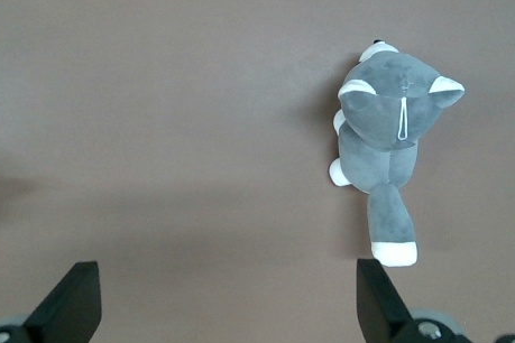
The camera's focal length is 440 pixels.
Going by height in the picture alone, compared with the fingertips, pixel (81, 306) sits lower.
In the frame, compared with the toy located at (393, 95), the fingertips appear lower.
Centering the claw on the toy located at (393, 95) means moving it 16.2cm right and 3.7cm up.
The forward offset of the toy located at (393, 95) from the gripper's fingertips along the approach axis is 31.5cm.
